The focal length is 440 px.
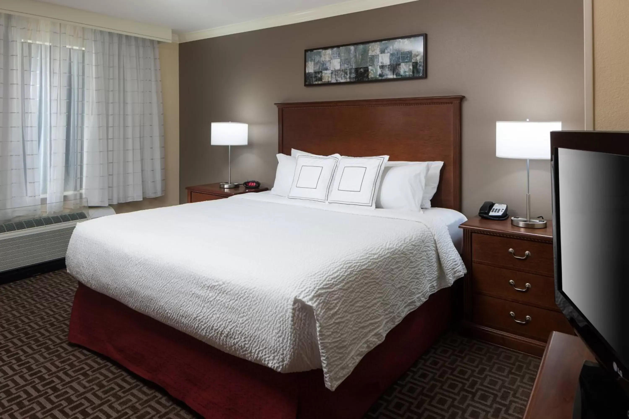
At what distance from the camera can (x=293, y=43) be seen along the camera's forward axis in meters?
4.11

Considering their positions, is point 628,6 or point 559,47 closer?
point 628,6

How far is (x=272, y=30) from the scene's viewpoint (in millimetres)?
4246

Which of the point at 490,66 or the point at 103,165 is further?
the point at 103,165

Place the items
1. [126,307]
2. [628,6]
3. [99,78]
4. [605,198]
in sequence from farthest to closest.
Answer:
[99,78]
[126,307]
[628,6]
[605,198]

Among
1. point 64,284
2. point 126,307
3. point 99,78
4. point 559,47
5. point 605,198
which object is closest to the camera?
point 605,198

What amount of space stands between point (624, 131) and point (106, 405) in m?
2.20

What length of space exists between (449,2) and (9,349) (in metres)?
3.62

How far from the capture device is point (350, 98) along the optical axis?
379 centimetres

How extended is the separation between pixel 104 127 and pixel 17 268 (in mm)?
1563

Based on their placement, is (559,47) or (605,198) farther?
(559,47)

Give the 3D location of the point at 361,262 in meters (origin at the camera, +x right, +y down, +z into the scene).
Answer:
(0.20, 0.22, 1.86)

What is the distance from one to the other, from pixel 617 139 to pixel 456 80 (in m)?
2.67

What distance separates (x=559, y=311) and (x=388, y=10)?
251cm

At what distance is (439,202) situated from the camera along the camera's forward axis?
332 centimetres

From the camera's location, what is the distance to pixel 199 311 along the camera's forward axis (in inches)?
69.7

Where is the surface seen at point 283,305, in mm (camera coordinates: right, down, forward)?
(-108, 332, 1527)

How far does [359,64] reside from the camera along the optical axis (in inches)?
145

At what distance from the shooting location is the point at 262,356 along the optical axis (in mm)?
1571

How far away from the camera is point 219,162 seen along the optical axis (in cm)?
485

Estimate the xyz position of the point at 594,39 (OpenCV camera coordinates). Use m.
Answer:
(0.75, -0.45, 1.18)

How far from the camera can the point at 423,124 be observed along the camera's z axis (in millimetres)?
3352

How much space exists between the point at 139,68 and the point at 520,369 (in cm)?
443
